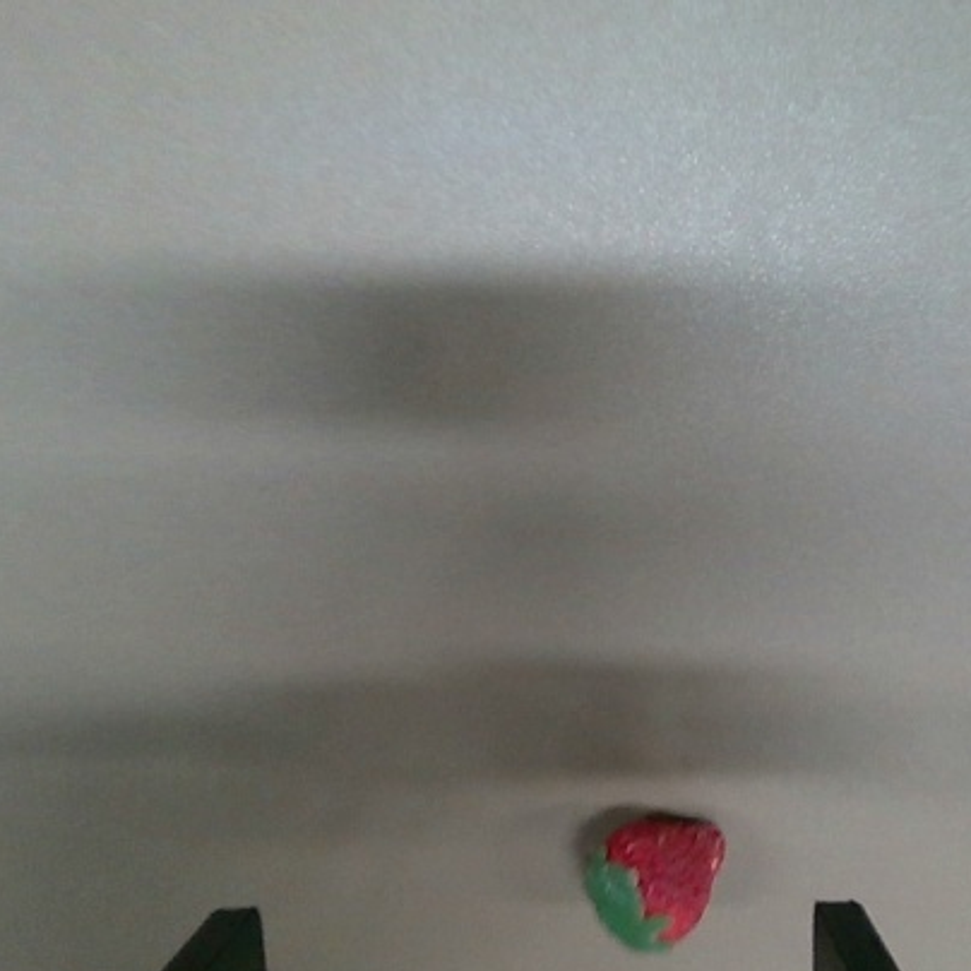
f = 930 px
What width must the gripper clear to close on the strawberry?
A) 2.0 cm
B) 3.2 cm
B
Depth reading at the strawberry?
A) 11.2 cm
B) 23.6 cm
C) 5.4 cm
B
